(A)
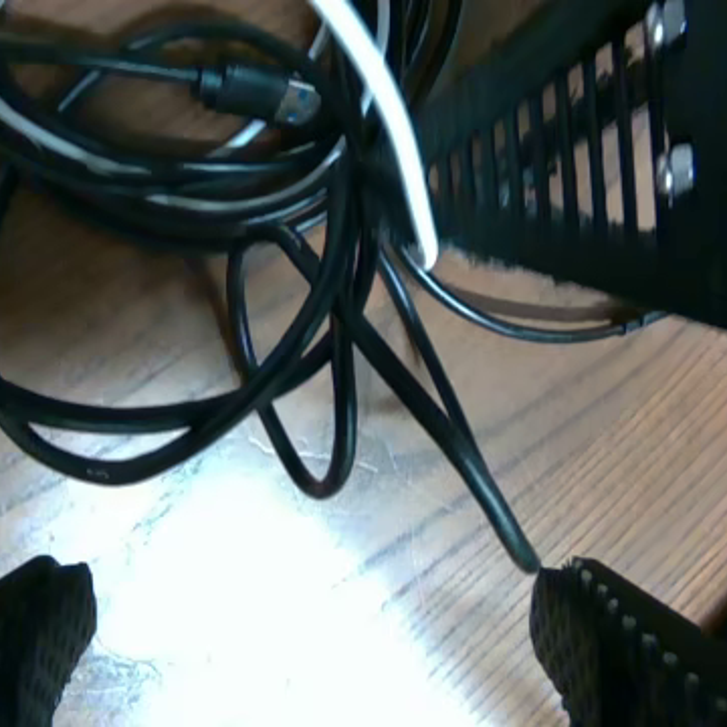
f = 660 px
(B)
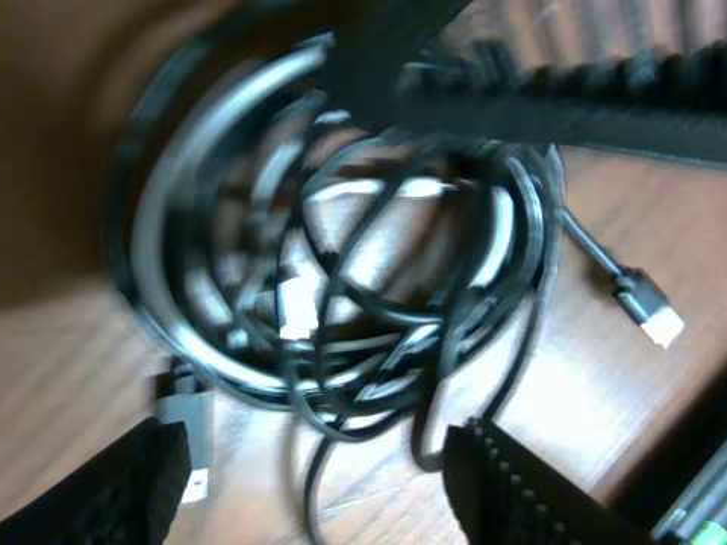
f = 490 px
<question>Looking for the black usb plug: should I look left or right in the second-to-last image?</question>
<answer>Left</answer>
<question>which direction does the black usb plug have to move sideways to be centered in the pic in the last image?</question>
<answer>Right</answer>
